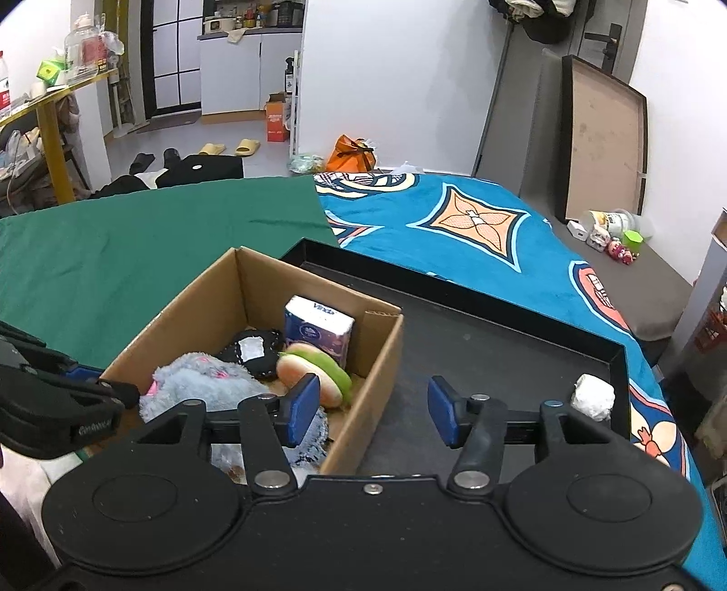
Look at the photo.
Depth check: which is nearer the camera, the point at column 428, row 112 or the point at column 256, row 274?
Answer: point at column 256, row 274
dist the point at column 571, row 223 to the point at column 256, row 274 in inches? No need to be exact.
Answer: 25
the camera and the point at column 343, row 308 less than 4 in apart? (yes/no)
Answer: no
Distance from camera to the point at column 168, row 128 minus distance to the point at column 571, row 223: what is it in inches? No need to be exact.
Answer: 58
